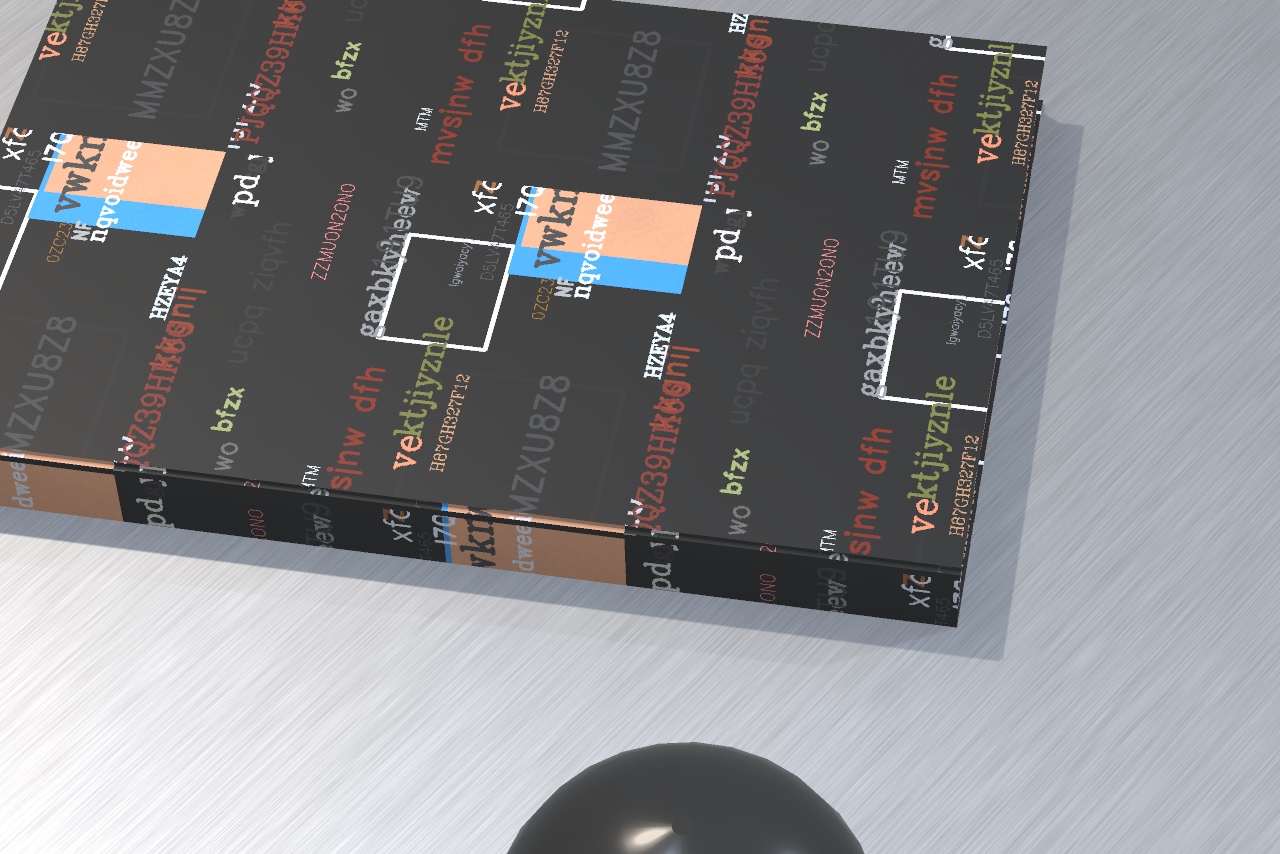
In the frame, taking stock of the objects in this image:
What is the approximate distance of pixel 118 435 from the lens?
2.416 feet

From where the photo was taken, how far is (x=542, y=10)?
32.02 inches

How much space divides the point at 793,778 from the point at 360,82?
22.9 centimetres

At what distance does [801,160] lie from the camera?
0.781 m

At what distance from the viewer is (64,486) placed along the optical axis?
2.423 ft

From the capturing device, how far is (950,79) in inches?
31.34

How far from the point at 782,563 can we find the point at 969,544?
40 mm

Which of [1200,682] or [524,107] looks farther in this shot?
[524,107]

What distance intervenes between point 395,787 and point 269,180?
14.6 cm

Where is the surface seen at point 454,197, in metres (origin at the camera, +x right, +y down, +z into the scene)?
(-0.038, -0.047, 0.777)

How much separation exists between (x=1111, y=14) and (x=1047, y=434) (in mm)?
123

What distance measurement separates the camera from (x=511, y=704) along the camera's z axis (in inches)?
28.02

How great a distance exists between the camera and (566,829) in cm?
61.9

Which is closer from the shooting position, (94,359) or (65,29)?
(94,359)

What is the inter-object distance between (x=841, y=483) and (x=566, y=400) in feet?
0.187

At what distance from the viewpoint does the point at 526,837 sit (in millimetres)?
627

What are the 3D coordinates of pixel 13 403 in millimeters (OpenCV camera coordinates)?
(-122, -5, 742)

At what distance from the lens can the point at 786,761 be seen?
0.701 metres

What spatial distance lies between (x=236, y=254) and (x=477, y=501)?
0.273 ft

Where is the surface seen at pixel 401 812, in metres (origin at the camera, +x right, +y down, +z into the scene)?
(-0.043, 0.070, 0.696)

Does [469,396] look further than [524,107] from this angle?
No
